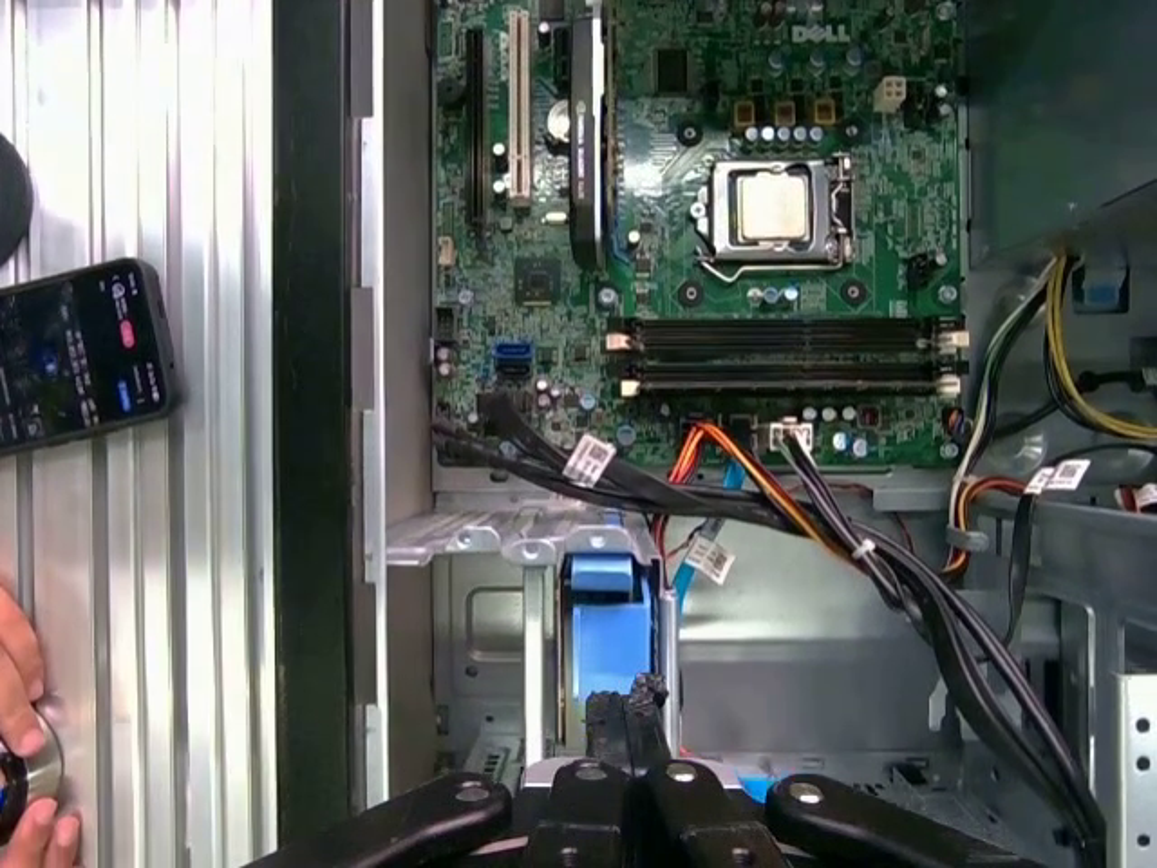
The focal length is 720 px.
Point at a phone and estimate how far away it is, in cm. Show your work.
Position in the image: (82, 353)
Endpoints: (59, 275), (94, 430)
Size in pixels = √((94 − 59)² + (430 − 275)²) = 159 px
True size ≈ 7.7 cm
Distance = focal length × true size / size in pixels = 720 × 7.7 / 159 = 34.9 cm
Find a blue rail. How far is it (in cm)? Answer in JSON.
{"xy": [601, 624], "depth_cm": 19.2}
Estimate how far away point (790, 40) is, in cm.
32.8
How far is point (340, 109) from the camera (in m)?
0.18
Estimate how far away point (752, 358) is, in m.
0.33
